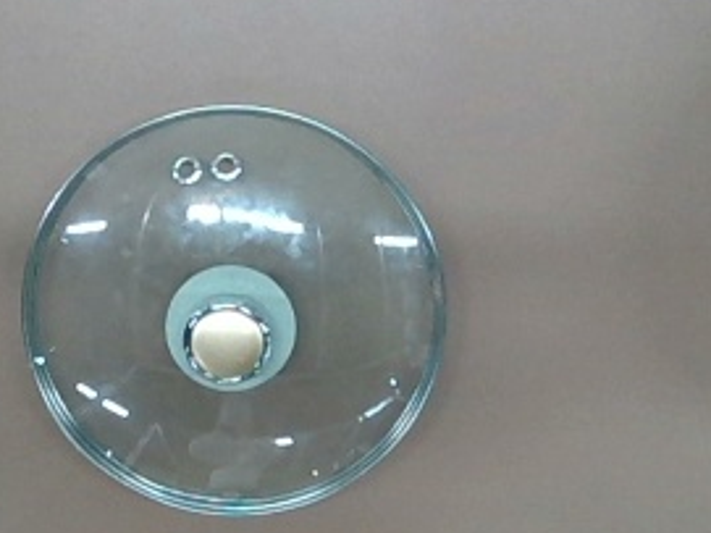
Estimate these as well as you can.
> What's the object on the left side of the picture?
A round pot lid
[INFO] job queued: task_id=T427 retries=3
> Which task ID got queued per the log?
The queued task ID is T427.
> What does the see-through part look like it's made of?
It looks like clear glass.
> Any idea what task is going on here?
Unclear, maybe picking up a lid
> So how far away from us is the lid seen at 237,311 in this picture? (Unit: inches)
21.3
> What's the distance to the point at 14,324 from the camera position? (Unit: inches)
22.7
